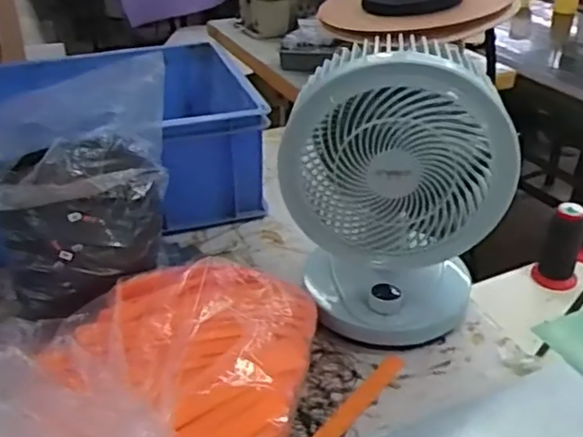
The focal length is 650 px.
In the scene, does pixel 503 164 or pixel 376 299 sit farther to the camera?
pixel 376 299

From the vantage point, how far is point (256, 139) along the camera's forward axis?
90.7 centimetres

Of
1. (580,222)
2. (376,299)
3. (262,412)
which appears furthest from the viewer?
(580,222)

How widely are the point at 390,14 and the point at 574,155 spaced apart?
159.6cm

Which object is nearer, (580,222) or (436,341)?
(436,341)

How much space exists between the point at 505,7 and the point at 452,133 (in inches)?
29.88

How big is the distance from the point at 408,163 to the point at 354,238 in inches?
4.18

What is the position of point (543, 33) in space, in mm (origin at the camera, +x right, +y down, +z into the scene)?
(814, -600, 2106)

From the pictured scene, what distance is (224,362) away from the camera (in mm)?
621

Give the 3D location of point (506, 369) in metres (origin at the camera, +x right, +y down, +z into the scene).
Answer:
(0.232, 0.163, 0.700)

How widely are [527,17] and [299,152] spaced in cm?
180.9

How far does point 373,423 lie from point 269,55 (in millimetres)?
1236

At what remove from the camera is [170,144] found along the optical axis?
87.2cm

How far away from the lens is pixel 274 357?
1.992 ft

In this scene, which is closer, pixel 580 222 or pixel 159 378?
pixel 159 378

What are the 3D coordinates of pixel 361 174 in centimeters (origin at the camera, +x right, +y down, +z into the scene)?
(6.9, -4.3, 63.8)

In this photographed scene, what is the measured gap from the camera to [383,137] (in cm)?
61.9

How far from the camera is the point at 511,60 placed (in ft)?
4.915

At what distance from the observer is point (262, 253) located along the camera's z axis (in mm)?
922

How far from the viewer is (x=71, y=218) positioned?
72.1 cm

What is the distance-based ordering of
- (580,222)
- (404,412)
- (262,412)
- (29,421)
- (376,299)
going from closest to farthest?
(29,421) → (262,412) → (404,412) → (376,299) → (580,222)

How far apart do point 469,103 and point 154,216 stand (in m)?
0.395

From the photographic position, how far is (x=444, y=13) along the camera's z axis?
1293 mm
